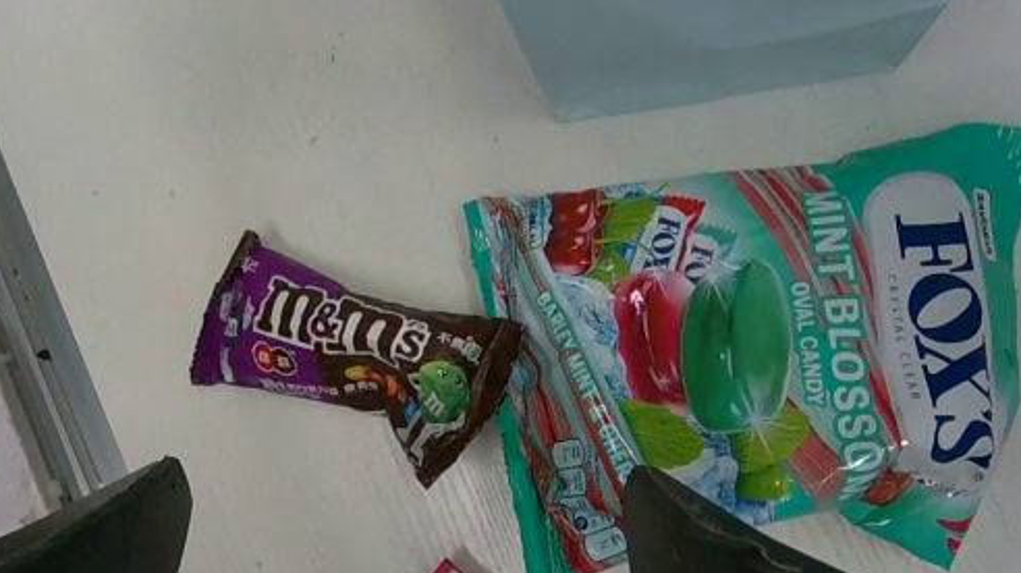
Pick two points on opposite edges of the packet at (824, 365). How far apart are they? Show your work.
Actual size ≈ 15.5 cm
Opposite edges: (503, 415), (1016, 336)
Size in the image = sqrt((1016 - 503)^2 + (415 - 336)^2) = 519 px
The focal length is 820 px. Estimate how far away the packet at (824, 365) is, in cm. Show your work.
Depth = focal length * actual size / size in the image = 820 * 15.5 / 519 = 24.5 cm
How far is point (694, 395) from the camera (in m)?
0.235
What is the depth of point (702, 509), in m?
0.118
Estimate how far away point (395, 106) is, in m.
0.306
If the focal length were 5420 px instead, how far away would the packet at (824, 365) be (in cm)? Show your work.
Depth = focal length * actual size / size in the image = 5420 * 15.5 / 519 = 161.9 cm
